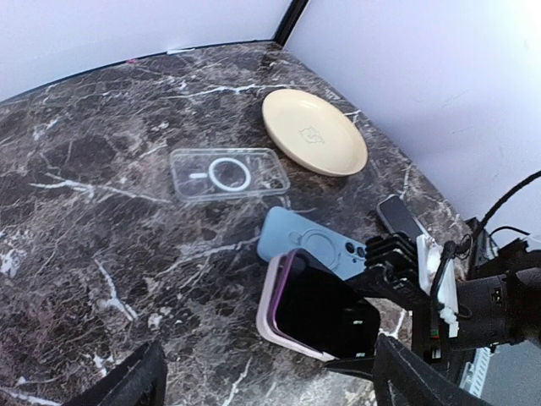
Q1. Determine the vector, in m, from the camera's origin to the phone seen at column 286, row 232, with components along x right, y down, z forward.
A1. (0.026, 0.033, 0.341)

